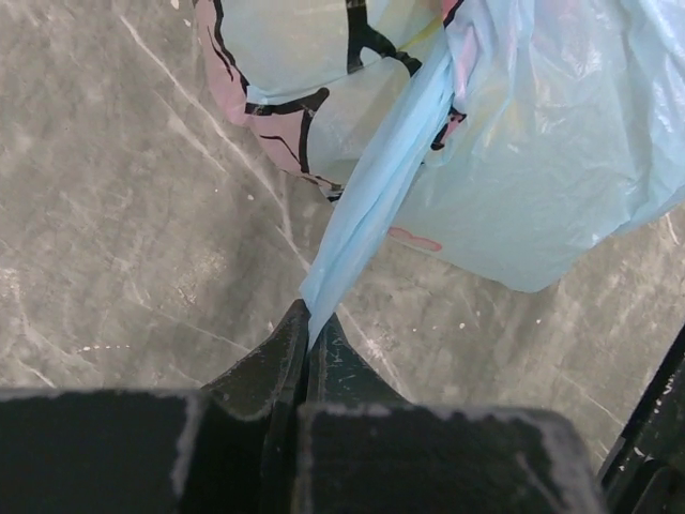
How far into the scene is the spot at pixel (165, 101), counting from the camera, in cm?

21.1cm

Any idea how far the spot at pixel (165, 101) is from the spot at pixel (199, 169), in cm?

3.5cm

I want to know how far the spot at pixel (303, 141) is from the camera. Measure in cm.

16.3cm

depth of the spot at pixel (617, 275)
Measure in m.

0.260m

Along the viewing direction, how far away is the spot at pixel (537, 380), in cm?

25.2cm

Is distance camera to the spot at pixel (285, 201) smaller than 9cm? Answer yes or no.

no

